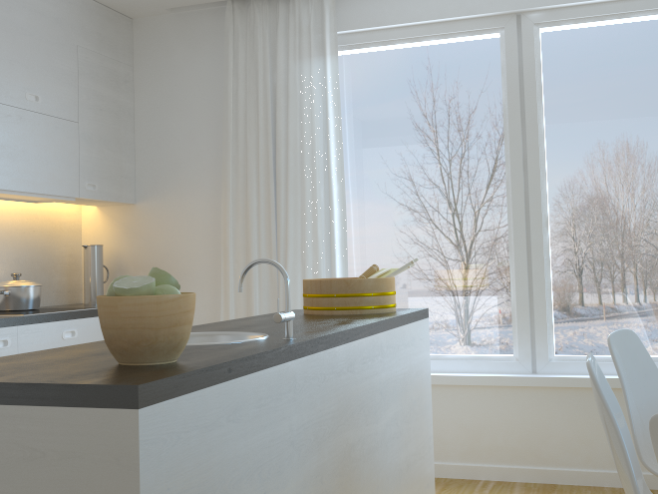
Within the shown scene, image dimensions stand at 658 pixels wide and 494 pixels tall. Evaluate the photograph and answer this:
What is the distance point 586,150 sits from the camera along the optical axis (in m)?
4.65

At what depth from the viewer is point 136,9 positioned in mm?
5195

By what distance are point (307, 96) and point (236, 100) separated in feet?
1.46

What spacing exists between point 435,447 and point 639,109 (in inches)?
81.2

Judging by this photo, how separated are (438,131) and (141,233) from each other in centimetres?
189

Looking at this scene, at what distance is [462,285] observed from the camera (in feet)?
15.9

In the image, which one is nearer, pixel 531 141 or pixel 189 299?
pixel 189 299

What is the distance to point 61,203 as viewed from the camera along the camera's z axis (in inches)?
208

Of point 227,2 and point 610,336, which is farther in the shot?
point 227,2

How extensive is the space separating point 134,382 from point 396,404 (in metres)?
1.78

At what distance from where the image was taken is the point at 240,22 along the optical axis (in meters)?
5.11

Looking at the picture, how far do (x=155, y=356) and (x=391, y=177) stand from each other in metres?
3.32

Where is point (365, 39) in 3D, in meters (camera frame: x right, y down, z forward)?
(0.21, -1.18, 4.99)

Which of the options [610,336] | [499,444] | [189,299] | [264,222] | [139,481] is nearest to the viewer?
[139,481]

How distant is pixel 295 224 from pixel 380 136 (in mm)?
692

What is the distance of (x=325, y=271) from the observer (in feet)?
16.2

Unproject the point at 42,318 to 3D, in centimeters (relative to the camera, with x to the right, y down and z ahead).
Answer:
(-135, 34, 413)

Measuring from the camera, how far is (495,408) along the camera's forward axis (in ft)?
15.4

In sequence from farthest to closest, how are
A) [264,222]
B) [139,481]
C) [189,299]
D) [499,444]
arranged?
[264,222] → [499,444] → [189,299] → [139,481]

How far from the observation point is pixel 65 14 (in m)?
4.70

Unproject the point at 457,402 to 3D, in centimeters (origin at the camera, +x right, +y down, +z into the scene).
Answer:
(68, 82, 475)

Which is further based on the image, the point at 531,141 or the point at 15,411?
the point at 531,141

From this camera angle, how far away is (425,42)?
491 centimetres
